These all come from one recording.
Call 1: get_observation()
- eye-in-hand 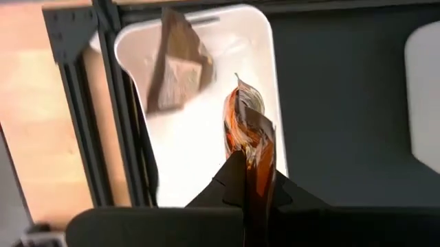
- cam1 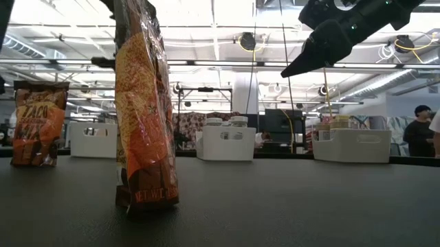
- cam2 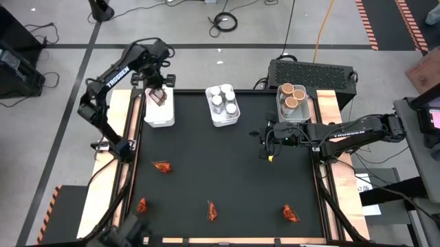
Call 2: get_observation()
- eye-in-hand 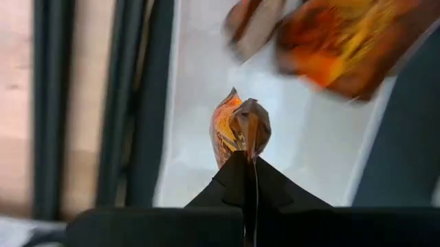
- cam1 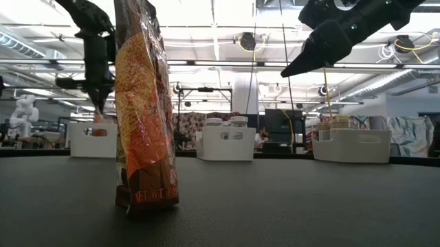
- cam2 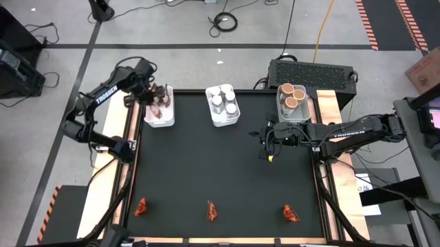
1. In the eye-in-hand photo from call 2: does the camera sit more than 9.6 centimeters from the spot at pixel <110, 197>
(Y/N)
Y.
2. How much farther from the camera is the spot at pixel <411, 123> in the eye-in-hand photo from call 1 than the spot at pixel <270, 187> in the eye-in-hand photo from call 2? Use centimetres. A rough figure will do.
21 centimeters.
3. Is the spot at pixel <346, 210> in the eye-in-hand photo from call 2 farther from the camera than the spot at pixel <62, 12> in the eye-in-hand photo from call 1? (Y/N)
N.
